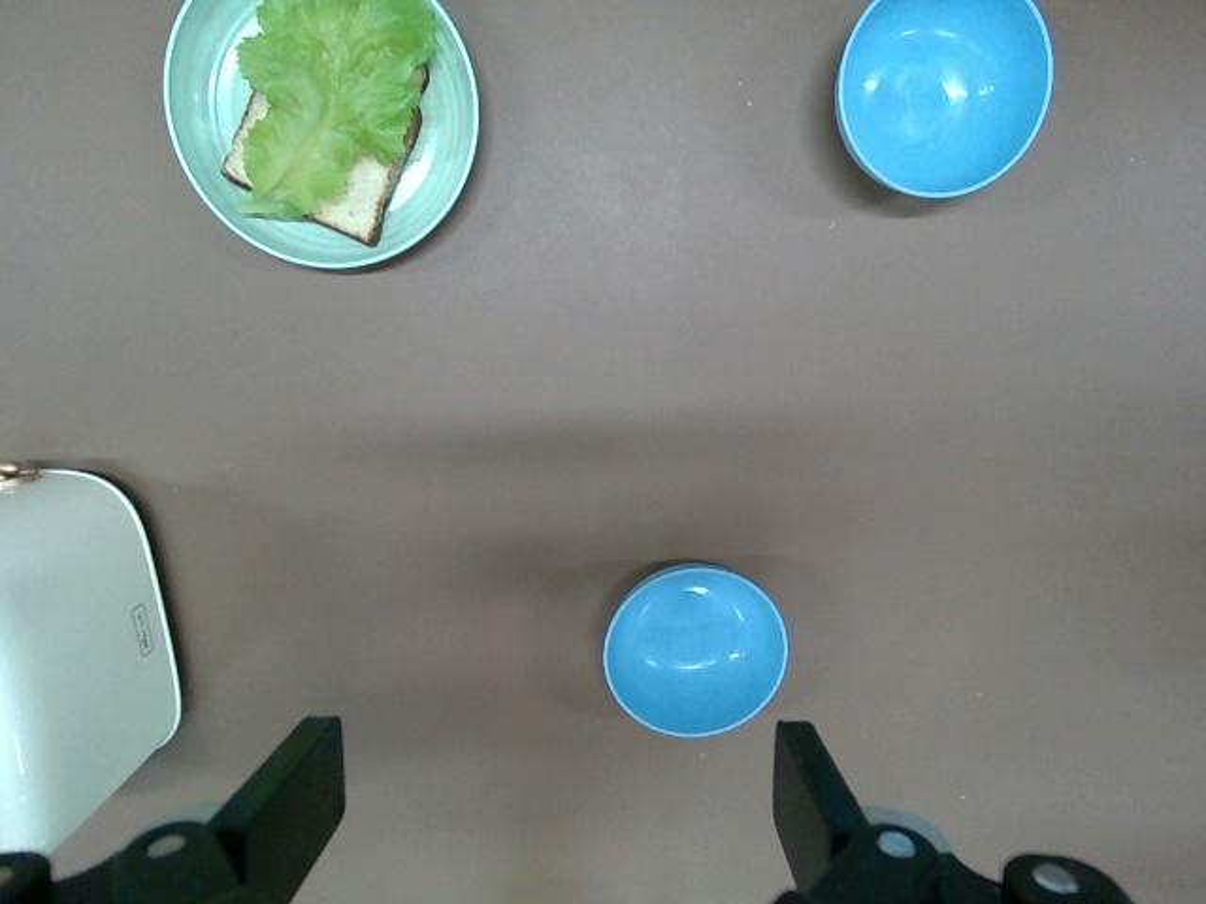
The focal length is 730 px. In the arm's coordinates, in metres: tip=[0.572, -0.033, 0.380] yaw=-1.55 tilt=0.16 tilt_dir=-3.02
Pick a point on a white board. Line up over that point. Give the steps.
White board: at (78, 639)
Going straight down, the gripper lands at: (584, 415)
Error right in the image ≈ -0.321 m
Error up in the image ≈ -0.114 m
Image right, in the arm's axes = (cos(yaw), sin(yaw)) = (cos(-1.55), sin(-1.55)) = (0.021, -1.000)
Image up, in the arm's axes = (-sin(yaw), cos(yaw)) = (1.000, 0.021)
Move = error right × image right + error up × image up = -0.321 × (0.021, -1.000) + (-0.114) × (1.000, 0.021) = (-0.121, 0.319) m
Goal = tip + move = (0.572, -0.033) + (-0.121, 0.319) = (0.451, 0.286) m
Length of the move = √((-0.121)² + 0.319²) = 0.341 m
Lined up to begin with (within 0.02 m)? 0.341 ≥ 0.02, so no
